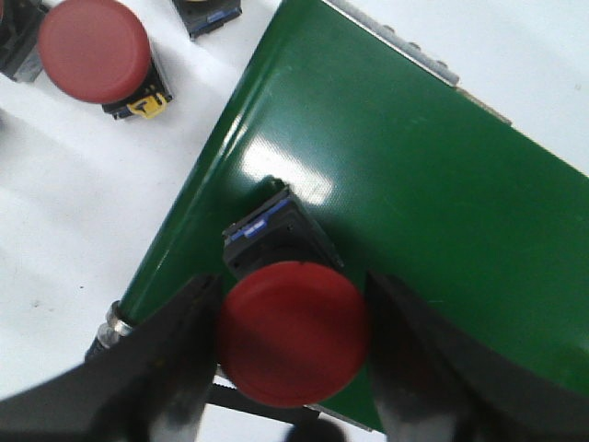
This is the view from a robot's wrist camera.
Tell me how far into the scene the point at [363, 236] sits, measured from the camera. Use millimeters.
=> 196
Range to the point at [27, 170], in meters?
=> 0.234
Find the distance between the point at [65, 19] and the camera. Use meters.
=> 0.160
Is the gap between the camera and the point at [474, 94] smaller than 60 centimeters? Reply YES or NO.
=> YES
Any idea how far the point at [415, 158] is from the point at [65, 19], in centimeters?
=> 14.4
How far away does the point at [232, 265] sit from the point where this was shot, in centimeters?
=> 15.2
